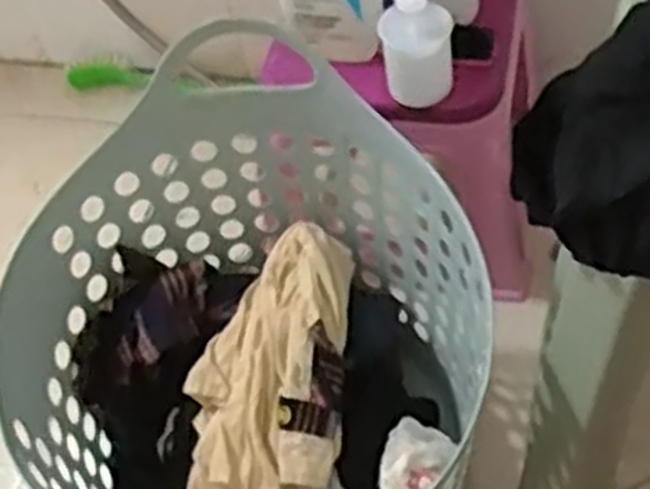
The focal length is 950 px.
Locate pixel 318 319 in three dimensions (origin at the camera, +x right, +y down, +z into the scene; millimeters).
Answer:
(-5, 65, 839)

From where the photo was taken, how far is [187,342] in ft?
2.808

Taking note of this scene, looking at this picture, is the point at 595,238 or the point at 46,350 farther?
the point at 46,350

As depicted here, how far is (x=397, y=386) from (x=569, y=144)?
476 millimetres

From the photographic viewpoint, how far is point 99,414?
0.895 m

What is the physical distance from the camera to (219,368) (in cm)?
84.9

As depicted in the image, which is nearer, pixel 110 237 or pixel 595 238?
pixel 595 238

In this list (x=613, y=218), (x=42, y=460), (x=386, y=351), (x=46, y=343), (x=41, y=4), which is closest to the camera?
(x=613, y=218)

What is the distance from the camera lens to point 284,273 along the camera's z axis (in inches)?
34.09

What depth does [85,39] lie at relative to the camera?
1.437 meters

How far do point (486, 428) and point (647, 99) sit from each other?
55.2cm

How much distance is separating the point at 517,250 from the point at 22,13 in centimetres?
75.8

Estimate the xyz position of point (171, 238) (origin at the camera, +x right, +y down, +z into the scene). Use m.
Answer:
(-0.146, -0.006, 0.931)

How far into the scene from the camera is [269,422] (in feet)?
2.706

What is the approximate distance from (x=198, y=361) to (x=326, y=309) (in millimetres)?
120

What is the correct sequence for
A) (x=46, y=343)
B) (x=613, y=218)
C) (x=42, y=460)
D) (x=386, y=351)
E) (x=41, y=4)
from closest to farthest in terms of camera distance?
(x=613, y=218) < (x=42, y=460) < (x=46, y=343) < (x=386, y=351) < (x=41, y=4)

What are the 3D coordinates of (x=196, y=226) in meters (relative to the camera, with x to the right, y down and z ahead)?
(-0.123, -0.018, 0.935)

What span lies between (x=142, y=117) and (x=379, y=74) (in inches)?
8.86

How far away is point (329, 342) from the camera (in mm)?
842

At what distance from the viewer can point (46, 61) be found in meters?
1.425

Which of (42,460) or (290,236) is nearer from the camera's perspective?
(42,460)

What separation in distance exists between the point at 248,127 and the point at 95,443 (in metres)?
0.316

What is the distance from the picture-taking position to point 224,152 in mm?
898
